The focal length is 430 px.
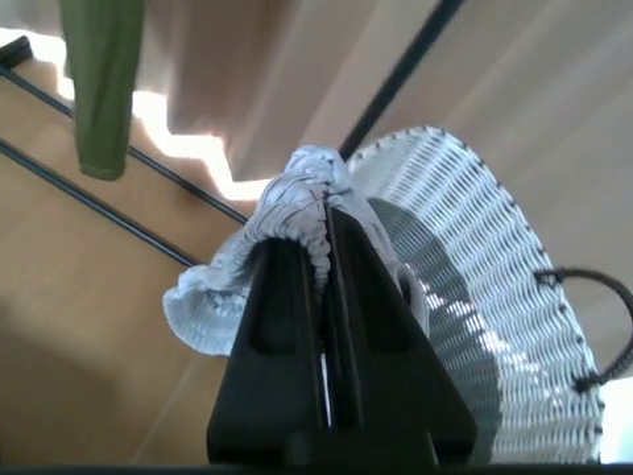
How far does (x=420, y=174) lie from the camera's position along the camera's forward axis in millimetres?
701

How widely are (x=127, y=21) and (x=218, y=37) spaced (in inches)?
14.52

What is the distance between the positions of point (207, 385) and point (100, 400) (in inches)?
6.72

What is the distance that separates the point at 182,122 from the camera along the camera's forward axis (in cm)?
92.2

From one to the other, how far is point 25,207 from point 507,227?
80.6 centimetres

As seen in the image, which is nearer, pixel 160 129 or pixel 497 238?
pixel 497 238

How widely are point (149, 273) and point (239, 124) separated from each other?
37.0 cm

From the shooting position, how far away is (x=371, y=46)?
2.273 ft

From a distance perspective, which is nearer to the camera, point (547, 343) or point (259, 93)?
point (547, 343)

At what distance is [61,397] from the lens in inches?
24.77

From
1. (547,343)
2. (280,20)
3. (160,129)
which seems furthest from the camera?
(160,129)

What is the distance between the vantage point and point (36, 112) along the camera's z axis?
0.827 m

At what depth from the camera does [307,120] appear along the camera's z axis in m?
0.857

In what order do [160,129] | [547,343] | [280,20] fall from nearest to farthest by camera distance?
[547,343], [280,20], [160,129]

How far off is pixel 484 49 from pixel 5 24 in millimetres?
984

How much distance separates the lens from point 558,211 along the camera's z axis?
2.840 feet

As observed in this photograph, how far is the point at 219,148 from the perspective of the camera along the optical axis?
3.119ft

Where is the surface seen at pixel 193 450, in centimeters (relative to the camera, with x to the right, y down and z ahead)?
(-19.9, 34.5, 67.5)

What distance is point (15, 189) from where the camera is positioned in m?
0.746

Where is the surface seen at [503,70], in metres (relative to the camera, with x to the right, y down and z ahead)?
(0.284, -0.255, 0.673)

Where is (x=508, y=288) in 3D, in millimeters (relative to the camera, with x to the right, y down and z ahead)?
(270, 72, 624)

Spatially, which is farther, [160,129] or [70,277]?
[160,129]

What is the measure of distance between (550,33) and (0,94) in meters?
0.987
